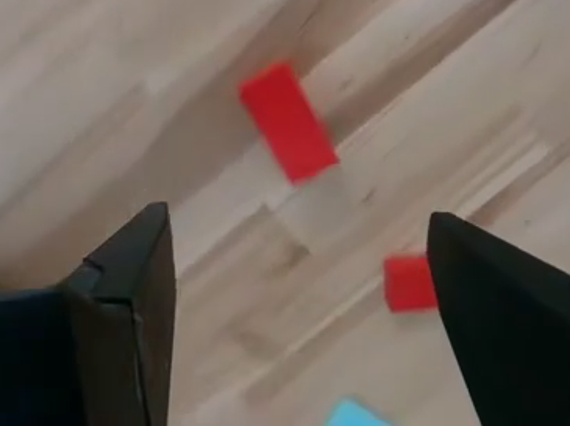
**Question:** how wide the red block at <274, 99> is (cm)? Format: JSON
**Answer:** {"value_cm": 2.8}

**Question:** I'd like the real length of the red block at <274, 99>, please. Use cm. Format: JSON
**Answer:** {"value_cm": 6.0}

